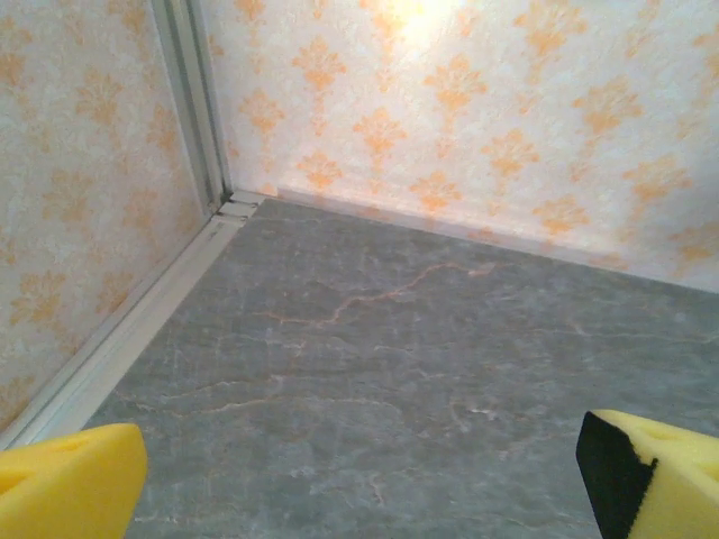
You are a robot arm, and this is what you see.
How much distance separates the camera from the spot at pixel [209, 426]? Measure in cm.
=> 33.9 cm.
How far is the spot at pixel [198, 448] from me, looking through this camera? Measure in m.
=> 0.325 m.
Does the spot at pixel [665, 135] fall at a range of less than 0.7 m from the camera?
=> Yes.
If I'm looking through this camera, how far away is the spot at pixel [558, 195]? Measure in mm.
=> 476 mm.
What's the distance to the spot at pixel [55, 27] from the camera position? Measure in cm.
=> 34.1 cm.
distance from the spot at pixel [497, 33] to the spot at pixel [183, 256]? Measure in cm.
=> 38.9 cm.
